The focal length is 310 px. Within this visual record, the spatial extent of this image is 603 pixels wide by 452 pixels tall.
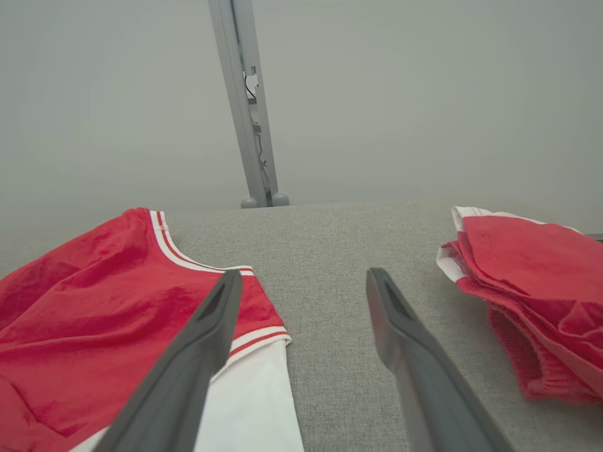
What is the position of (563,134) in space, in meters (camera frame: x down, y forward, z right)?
(-0.191, 0.649, 0.545)

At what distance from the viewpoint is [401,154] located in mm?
683

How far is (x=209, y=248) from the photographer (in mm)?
338

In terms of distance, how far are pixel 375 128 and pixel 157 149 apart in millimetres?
461

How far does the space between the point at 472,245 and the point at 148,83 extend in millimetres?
632

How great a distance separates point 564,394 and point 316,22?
2.006 feet

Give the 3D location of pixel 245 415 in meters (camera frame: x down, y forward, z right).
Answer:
(0.111, 0.174, -0.033)

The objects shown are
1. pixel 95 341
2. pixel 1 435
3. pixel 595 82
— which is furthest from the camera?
pixel 595 82

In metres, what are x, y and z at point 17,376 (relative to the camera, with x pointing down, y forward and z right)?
(0.100, 0.191, -0.188)

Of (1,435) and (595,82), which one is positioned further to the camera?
(595,82)

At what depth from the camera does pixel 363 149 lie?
2.226ft

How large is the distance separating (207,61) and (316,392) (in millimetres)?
596

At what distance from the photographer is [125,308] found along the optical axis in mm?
224

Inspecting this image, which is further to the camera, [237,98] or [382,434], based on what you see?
[237,98]

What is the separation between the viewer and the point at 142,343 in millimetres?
218

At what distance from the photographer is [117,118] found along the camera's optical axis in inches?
25.11

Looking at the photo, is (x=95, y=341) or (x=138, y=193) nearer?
(x=95, y=341)

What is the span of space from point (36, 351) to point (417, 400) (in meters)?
0.258

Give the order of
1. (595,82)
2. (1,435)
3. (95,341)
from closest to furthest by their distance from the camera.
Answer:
1. (1,435)
2. (95,341)
3. (595,82)

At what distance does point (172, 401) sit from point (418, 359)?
2.14 inches

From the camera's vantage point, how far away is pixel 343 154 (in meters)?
0.684

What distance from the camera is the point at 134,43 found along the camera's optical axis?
57.0 centimetres

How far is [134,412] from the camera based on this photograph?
0.181ft
